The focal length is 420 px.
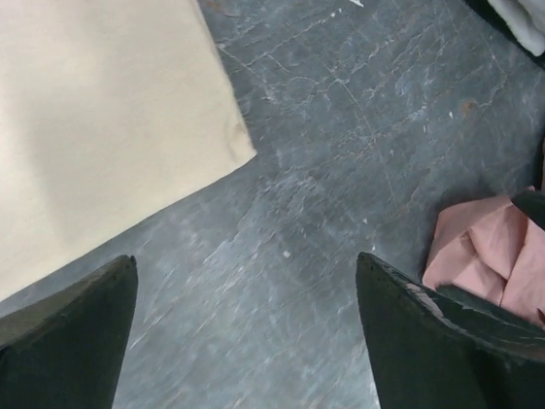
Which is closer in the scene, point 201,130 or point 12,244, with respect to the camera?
point 12,244

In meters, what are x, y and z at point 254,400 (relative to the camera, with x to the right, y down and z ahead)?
(-0.014, 0.140, 0.295)

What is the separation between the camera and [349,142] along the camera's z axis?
31.3cm

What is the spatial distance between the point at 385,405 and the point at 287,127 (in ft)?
0.660

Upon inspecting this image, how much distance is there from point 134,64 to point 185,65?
3.0 centimetres

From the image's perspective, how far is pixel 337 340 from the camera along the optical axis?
0.326m

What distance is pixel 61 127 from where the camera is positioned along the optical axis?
0.718ft

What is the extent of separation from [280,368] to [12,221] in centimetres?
20.2

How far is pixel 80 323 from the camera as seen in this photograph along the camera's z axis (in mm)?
96

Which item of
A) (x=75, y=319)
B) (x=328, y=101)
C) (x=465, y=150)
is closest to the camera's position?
(x=75, y=319)

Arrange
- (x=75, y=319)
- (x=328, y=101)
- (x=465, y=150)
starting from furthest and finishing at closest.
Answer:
(x=465, y=150)
(x=328, y=101)
(x=75, y=319)

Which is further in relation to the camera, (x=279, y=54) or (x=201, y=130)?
(x=279, y=54)

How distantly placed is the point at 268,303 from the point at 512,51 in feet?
1.044

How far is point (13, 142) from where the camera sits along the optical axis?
20.8 cm

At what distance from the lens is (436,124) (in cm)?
35.5

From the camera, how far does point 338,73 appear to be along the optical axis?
0.991ft

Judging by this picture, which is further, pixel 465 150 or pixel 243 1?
pixel 465 150

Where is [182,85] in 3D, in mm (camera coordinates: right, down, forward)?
(-54, -70, 248)

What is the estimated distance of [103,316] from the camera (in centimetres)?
11.2

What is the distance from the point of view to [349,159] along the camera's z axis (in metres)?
0.314

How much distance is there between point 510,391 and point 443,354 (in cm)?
2.1

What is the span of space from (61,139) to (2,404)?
0.597ft

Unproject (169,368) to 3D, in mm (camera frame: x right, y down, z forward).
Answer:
(-66, 105, 262)
